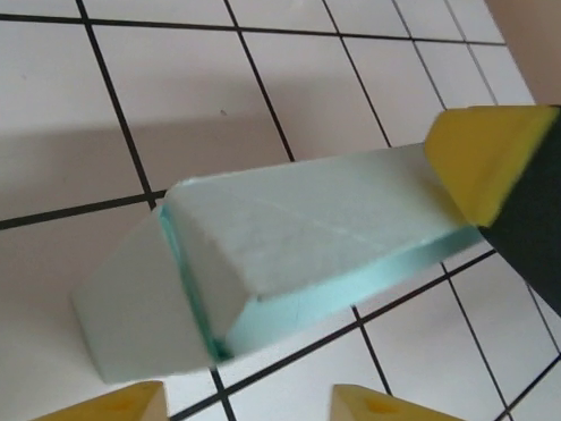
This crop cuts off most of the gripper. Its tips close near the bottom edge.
The gap between the jaw tips and the paper box at 300,251 is about 3.4 cm.
